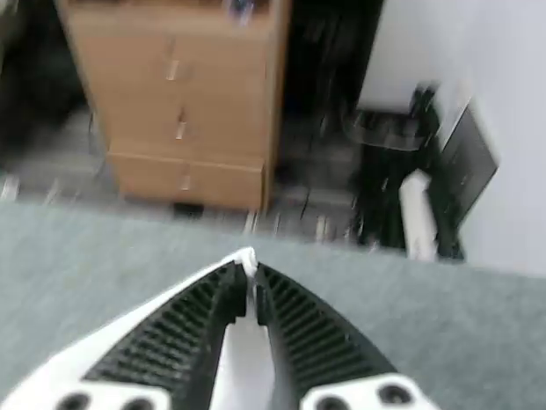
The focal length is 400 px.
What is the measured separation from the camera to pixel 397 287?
0.362 m

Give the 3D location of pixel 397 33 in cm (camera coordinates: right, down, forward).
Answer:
(37.1, -50.8, 119.0)

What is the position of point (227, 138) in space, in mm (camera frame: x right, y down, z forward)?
(-115, -166, 997)

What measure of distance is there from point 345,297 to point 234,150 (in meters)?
0.725

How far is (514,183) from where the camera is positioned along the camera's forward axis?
79.2 cm

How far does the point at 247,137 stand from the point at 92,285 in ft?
2.228

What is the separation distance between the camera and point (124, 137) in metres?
1.033

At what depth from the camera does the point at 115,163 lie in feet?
3.645

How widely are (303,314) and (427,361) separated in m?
0.269

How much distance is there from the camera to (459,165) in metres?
1.014

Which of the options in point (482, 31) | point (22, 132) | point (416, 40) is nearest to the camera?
point (482, 31)

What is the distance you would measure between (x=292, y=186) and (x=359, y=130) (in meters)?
0.318

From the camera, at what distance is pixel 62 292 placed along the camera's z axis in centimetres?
35.6

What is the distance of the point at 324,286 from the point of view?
36.1 cm

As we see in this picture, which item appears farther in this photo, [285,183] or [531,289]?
[285,183]

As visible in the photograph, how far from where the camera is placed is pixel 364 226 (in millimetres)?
1073

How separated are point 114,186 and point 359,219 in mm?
750

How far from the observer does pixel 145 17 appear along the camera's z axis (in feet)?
2.659

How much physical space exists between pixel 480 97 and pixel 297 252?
82.5cm

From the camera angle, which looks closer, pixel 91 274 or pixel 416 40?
pixel 91 274

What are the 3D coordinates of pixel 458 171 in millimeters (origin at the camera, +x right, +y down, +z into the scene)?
(467, -85, 1015)

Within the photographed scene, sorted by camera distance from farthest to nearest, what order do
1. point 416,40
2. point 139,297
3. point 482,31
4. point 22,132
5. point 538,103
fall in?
point 22,132, point 416,40, point 482,31, point 538,103, point 139,297

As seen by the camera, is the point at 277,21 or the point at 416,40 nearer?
the point at 277,21
